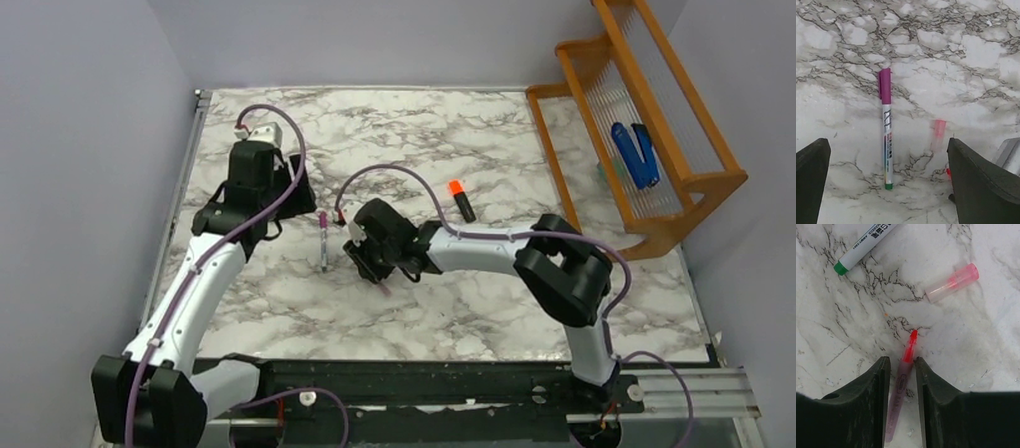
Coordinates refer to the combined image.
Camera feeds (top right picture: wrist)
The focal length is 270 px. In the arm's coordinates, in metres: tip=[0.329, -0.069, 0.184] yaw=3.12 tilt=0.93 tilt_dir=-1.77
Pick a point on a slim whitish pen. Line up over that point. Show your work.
Slim whitish pen: pixel (886, 141)
Spot straight below the gripper: (862, 132)
Offset right in the picture ≈ 0.027 m
Offset up in the picture ≈ -0.011 m
Picture right, in the arm's axes = (cos(yaw), sin(yaw)) = (cos(3.12), sin(3.12)) = (-1.000, 0.022)
Picture up, in the arm's axes = (-sin(yaw), cos(yaw)) = (-0.022, -1.000)
Move = offset right × picture right + offset up × picture up = 0.027 × (-1.000, 0.022) + (-0.011) × (-0.022, -1.000) = (-0.027, 0.012) m
New position = tip + move = (0.329, -0.069) + (-0.027, 0.012) = (0.302, -0.057) m
Distance to move = √((-0.027)² + 0.012²) = 0.030 m
Lined up to begin with (within 0.02 m)? 0.030 ≥ 0.02, so no
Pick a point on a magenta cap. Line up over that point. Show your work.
Magenta cap: pixel (884, 83)
Spot straight below the gripper: (862, 132)
Offset right in the picture ≈ 0.025 m
Offset up in the picture ≈ 0.056 m
Picture right, in the arm's axes = (cos(yaw), sin(yaw)) = (cos(3.12), sin(3.12)) = (-1.000, 0.022)
Picture up, in the arm's axes = (-sin(yaw), cos(yaw)) = (-0.022, -1.000)
Move = offset right × picture right + offset up × picture up = 0.025 × (-1.000, 0.022) + 0.056 × (-0.022, -1.000) = (-0.026, -0.055) m
New position = tip + move = (0.329, -0.069) + (-0.026, -0.055) = (0.303, -0.124) m
Distance to move = √((-0.026)² + (-0.055)²) = 0.061 m
Lined up to begin with (within 0.02 m)? 0.061 ≥ 0.02, so no
